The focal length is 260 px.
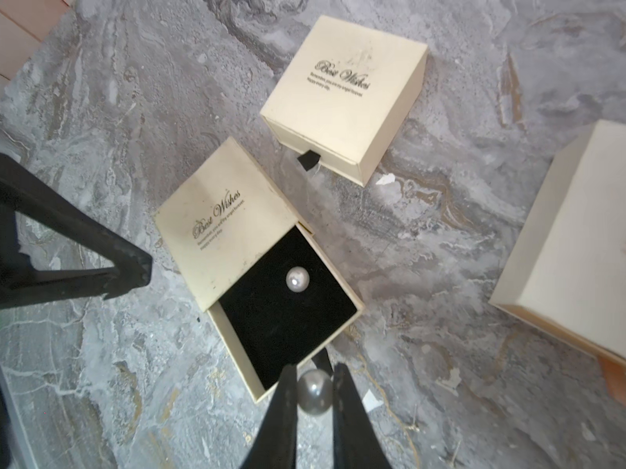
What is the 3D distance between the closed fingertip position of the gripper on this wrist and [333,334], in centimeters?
4.9

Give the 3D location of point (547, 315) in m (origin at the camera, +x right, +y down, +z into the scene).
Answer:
(0.100, 0.032, 0.111)

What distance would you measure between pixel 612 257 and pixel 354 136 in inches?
5.03

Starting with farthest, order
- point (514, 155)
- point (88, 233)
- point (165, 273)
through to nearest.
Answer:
point (165, 273) > point (514, 155) > point (88, 233)

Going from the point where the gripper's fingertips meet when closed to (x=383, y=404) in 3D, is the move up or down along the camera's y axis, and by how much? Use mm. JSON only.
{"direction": "down", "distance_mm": 42}

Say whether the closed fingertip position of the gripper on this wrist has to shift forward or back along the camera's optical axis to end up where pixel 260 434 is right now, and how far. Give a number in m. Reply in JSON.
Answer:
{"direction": "back", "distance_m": 0.029}

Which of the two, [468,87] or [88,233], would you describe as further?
[468,87]

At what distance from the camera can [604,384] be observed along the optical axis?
12.7cm

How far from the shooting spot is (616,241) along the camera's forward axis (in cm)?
10.9

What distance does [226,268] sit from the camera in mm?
157

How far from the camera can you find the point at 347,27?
0.560 feet

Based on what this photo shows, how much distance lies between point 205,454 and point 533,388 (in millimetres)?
198

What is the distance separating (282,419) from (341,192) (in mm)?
141

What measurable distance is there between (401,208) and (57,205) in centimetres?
17.7

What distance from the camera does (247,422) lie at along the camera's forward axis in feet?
0.561

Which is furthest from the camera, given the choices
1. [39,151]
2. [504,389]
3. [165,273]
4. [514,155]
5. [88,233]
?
[39,151]

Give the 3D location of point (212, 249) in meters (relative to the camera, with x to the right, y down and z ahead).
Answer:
(-0.062, 0.009, 0.163)

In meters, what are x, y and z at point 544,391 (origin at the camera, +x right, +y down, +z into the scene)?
(0.118, 0.075, 0.133)

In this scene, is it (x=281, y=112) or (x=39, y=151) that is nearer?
(x=281, y=112)

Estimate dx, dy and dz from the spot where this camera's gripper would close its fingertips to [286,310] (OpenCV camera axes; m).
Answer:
(-0.018, -0.007, 0.063)

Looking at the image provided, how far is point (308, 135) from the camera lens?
0.533 ft

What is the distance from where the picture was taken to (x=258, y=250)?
154 millimetres

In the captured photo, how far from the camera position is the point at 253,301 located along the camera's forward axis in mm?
165

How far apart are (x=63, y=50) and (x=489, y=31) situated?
46.9cm

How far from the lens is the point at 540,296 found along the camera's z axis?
112 millimetres

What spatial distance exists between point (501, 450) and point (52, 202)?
0.775 feet

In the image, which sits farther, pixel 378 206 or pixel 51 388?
pixel 51 388
